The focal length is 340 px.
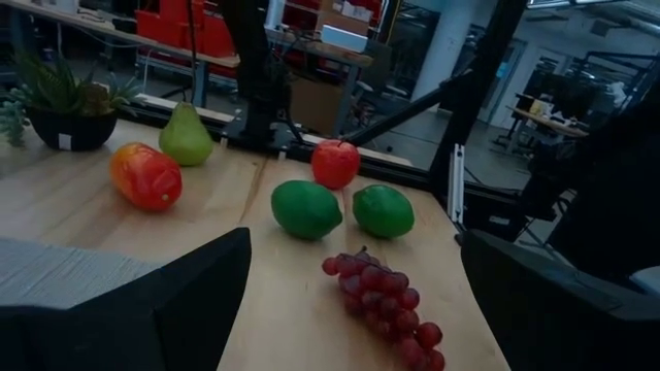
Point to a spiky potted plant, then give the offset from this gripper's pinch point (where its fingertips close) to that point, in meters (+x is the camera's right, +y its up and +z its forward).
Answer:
[67,108], offset (-0.341, 0.119, 0.303)

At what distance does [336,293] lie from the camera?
1.114 ft

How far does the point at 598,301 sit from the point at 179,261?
3.44 inches

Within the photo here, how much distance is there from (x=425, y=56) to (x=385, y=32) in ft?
4.541

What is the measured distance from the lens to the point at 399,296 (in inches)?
11.54

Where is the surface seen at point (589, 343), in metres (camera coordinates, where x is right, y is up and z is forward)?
(0.048, -0.029, 0.062)

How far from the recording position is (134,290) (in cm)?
6.4

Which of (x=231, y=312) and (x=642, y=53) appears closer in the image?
(x=231, y=312)

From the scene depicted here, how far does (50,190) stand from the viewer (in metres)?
0.363

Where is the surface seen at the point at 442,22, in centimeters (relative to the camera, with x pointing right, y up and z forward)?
(153.3, 230.4, 459.1)

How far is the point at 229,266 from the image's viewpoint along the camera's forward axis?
8.7cm

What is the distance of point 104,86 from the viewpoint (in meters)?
0.442

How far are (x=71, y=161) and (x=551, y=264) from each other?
0.524m

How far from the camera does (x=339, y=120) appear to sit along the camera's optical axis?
2.354 meters

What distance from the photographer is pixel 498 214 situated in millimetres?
698

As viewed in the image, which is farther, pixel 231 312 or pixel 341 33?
pixel 341 33

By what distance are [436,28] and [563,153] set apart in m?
4.603

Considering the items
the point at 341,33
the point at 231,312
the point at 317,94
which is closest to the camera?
the point at 231,312
